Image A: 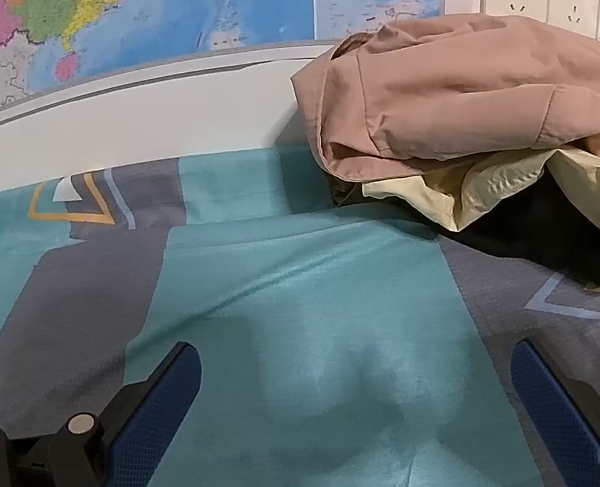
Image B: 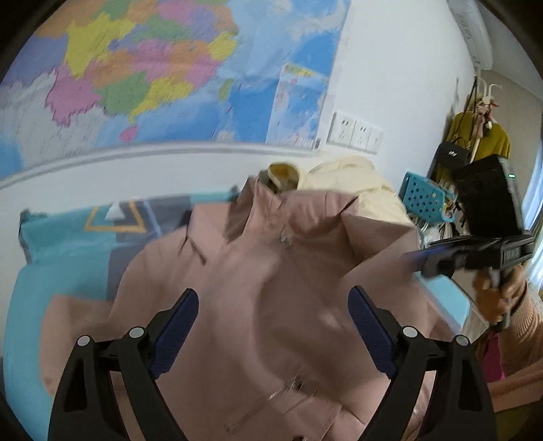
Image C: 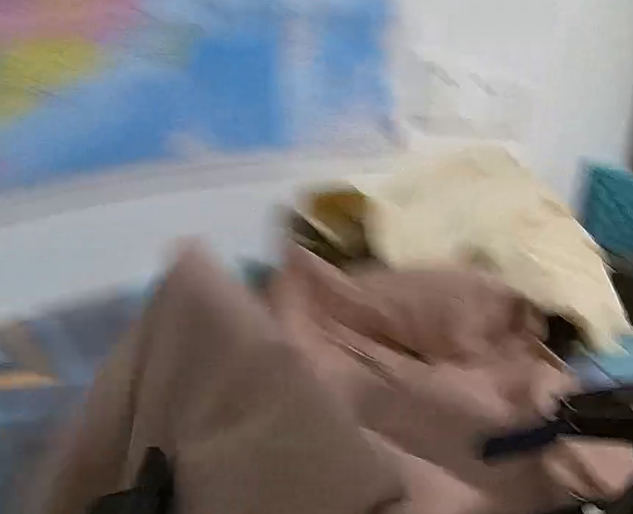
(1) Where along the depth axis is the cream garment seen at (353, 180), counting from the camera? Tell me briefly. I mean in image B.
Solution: The depth is 18.2 inches.
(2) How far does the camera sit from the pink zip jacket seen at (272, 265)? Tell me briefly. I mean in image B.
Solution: It's about 12.5 inches away.
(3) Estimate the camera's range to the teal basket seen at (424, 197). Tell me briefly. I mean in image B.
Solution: I'd estimate 29.1 inches.
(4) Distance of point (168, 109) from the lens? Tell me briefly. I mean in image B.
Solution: It's 11.6 inches away.
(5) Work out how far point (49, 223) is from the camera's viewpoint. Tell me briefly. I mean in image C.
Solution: 12.9 inches from the camera.
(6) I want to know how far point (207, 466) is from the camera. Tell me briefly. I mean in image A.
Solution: 7.6 inches or so.
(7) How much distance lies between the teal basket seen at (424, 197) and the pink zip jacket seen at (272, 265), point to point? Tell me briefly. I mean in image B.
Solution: The distance is about 32.8 inches.
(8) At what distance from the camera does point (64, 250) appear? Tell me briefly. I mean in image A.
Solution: Roughly 14.9 inches from the viewpoint.
